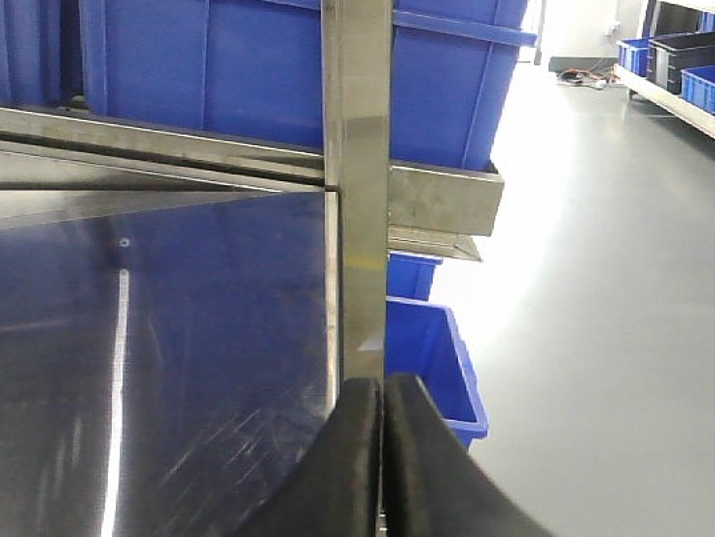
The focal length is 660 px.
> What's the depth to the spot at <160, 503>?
11.8 in
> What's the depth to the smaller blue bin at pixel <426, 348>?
52.5 in
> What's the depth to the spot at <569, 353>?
71.7 in
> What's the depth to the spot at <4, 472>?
12.5 in
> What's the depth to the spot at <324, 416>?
14.1 in
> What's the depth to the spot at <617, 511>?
52.1 in
